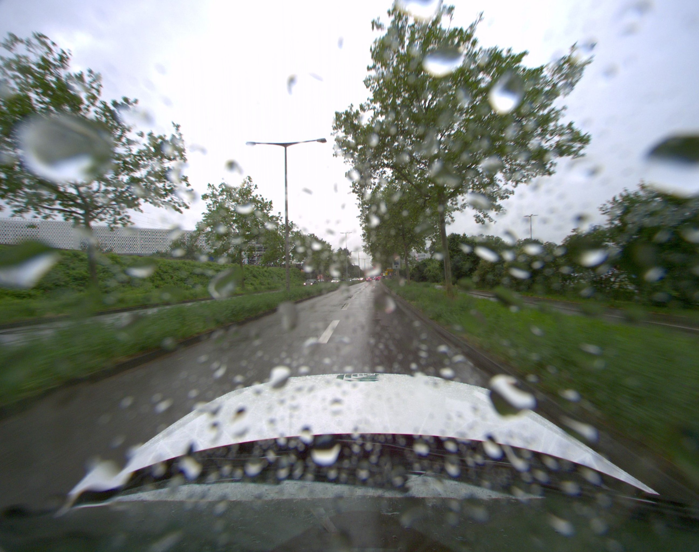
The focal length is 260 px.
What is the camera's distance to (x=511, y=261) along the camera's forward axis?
61.3 ft

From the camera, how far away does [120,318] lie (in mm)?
5937

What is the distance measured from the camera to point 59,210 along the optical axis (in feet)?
42.9

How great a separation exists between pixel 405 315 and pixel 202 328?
21.5 feet

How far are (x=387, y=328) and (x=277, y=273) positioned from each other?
240 ft

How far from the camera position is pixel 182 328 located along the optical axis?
5.84 m

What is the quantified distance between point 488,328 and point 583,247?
11.8m

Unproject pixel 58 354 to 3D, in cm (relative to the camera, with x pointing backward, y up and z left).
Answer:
(-379, -115, 428)

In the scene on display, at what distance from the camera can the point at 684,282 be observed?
9.29m

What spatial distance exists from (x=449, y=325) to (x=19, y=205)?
21.3 metres

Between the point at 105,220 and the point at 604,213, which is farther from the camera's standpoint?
the point at 105,220

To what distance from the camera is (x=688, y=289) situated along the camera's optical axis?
9.33 m

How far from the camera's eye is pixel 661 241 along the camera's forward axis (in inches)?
390

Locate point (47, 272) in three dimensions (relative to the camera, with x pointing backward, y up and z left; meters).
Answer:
(-24.57, 0.21, 28.84)

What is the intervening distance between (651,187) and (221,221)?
2969 cm

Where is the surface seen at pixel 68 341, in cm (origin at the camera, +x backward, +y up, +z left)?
(-416, -105, 455)

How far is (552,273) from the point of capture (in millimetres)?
16166

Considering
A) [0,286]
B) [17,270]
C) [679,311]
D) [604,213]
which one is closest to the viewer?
[679,311]

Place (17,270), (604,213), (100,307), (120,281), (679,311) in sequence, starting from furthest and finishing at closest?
1. (120,281)
2. (17,270)
3. (100,307)
4. (604,213)
5. (679,311)

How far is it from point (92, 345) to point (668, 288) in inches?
611

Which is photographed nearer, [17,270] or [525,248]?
[525,248]

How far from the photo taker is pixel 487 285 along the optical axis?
23244 millimetres

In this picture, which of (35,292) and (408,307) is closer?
(408,307)
